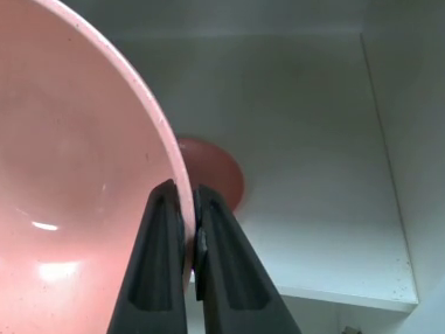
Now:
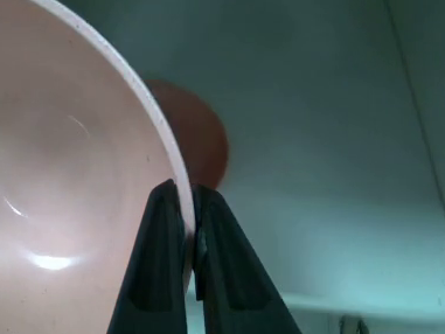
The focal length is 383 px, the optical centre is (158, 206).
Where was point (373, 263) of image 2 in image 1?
[348, 265]
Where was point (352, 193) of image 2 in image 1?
[336, 218]
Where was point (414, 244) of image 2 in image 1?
[379, 253]
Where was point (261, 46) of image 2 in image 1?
[275, 114]
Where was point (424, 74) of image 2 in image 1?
[393, 136]
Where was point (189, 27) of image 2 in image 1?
[223, 100]
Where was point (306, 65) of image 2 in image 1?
[308, 129]
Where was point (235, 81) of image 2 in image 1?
[255, 139]
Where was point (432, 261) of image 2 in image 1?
[391, 265]
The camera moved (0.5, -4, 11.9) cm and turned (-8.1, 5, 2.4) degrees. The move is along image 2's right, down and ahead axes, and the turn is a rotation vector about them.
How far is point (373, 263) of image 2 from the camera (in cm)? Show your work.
Same point in image 1: (348, 265)
Lens distortion: small
With the camera's turn undone = (348, 265) rotated by (8.1, -5, -2.4) degrees = (307, 202)
Disparity in x = 307 - 373 = -66 px
Pixels from centre = 307 - 158 = 149 px
Depth = (focal length × move right - pixels from centre × move ahead) / disparity = (383 × 0.5 - 149 × 11.9) / (-66) = (191.5 - 1773.1) / (-66) = -1581.6 / (-66) = 24.0 cm
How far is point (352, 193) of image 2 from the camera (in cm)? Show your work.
Same point in image 1: (336, 218)
Lens distortion: small
With the camera's turn undone = (336, 218) rotated by (8.1, -5, -2.4) degrees = (297, 158)
Disparity in x = 297 - 352 = -55 px
Pixels from centre = 297 - 158 = 139 px
Depth = (focal length × move right - pixels from centre × move ahead) / disparity = (383 × 0.5 - 139 × 11.9) / (-55) = (191.5 - 1654.1) / (-55) = -1462.6 / (-55) = 26.6 cm
